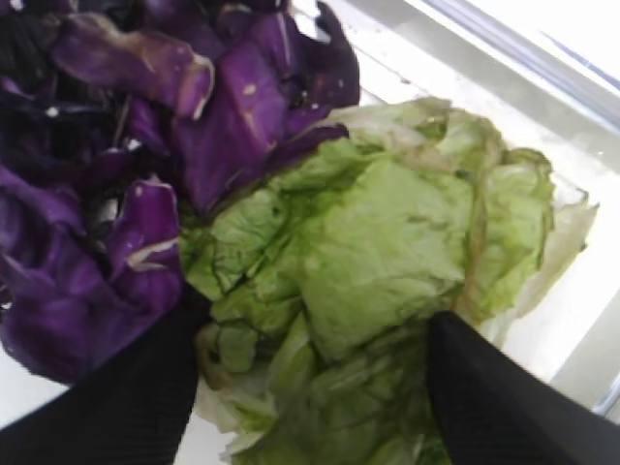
the lettuce at (368,252) camera distance (cm) = 10.4
less depth (pixel (399,445) vs pixel (539,318)) = pixel (399,445)
range to pixel (233,418) (cm) = 13.3
line length pixel (539,318) to the lettuce at (368,252) (cm) = 7.6
extra depth of pixel (281,322) over pixel (126,377) (cm) = 3.5
